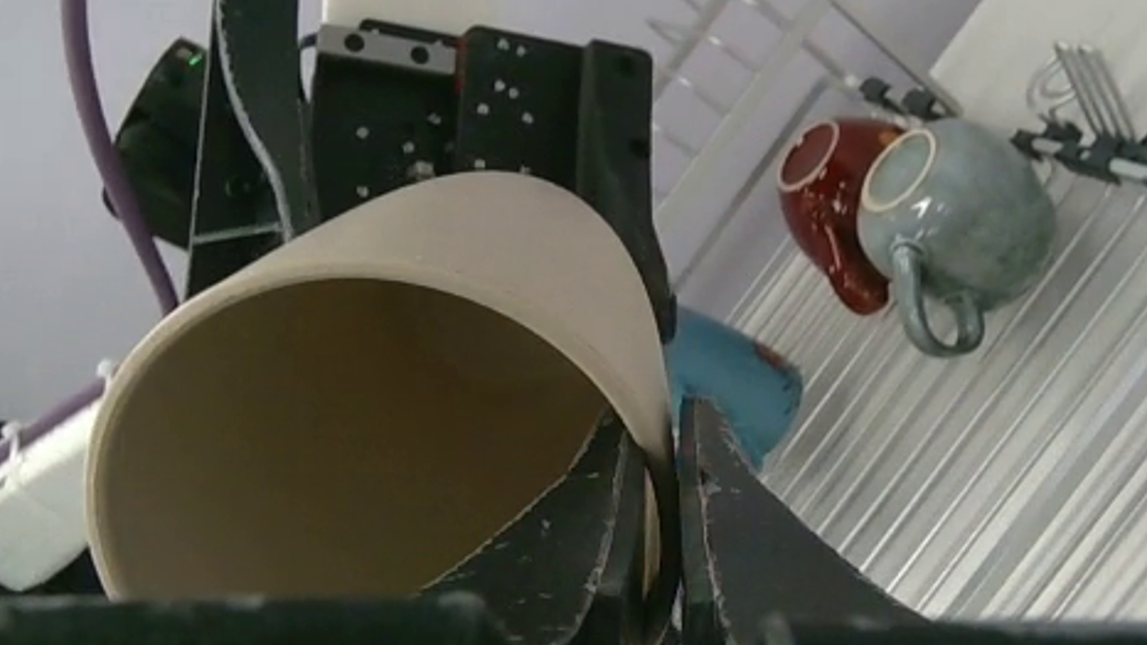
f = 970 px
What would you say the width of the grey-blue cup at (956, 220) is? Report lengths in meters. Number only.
0.093
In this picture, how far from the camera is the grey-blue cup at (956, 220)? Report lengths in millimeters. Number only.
483
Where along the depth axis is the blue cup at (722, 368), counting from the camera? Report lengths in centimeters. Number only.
60.3
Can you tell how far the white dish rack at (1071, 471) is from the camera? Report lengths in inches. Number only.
19.3
